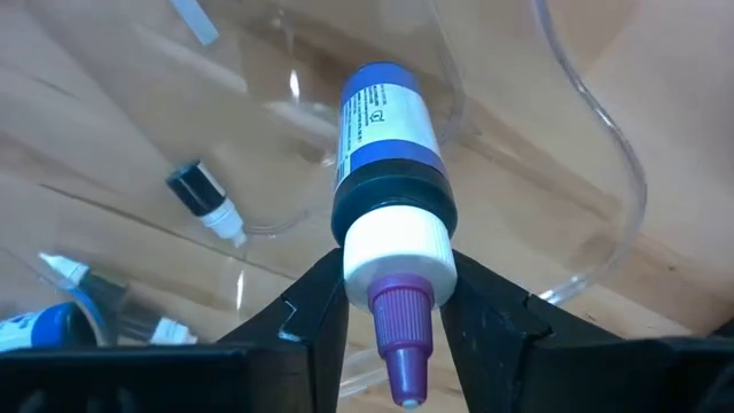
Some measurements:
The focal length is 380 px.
(1) Which way should the small bottle at (192,182) slide to get farther from the centre of the photo, left or right?
Solution: left
(2) If pixels are streamed from the bottom row upward, does the white label at (385,110) arrive before the small bottle at (192,182)?
Solution: no
(3) If a pan meant to centre the small bottle at (192,182) went the wrong way, which edge of the view would the small bottle at (192,182) drift toward, left or right?
Solution: left
(4) To get the small bottle at (192,182) sharp after focusing on the white label at (385,110), would the focus have to move closer in?
Solution: no
